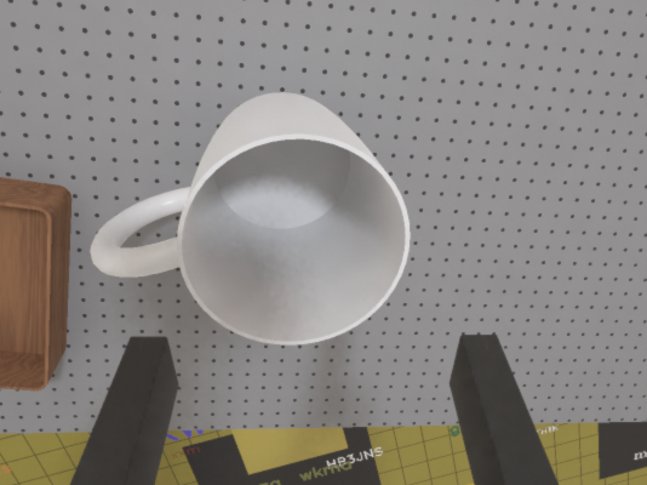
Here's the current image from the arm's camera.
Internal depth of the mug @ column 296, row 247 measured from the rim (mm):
86 mm
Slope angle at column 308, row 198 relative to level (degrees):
0°
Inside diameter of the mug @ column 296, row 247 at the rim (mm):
70 mm
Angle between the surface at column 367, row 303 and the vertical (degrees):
1°
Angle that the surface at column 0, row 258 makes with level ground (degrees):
0°
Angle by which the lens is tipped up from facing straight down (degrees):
27°
